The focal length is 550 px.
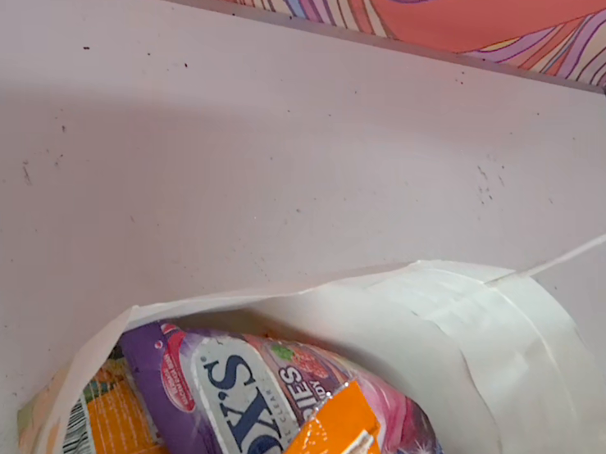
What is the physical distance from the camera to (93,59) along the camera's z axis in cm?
48.5

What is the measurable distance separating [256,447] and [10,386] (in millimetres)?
223

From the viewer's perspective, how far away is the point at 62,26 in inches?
19.04

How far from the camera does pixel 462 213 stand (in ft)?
2.05

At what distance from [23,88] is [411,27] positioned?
483 mm

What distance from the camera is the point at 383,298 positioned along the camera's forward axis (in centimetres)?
26.4

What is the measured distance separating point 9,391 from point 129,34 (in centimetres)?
32.5

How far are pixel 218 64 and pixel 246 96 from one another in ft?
0.14

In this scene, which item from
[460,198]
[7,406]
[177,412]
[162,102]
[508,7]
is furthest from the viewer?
[508,7]

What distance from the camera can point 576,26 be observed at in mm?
780

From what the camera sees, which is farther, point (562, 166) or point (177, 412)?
point (562, 166)

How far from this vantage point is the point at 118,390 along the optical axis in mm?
233

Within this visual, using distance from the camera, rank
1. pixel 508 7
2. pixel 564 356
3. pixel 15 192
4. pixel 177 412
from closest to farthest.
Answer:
pixel 177 412
pixel 564 356
pixel 15 192
pixel 508 7

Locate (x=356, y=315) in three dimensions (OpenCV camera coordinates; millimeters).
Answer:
(24, 39, 272)

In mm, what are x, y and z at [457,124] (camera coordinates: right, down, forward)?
(181, -117, 687)

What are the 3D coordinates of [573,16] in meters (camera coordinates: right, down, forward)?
(0.350, -0.261, 0.762)

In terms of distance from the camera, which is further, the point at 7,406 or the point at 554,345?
the point at 7,406

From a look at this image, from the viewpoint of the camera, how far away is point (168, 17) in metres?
0.55

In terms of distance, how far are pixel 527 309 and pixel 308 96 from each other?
382 mm

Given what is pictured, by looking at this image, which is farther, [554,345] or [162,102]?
[162,102]

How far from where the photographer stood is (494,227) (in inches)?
25.24

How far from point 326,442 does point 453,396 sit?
0.10 m

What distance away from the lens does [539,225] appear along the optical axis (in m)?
0.68
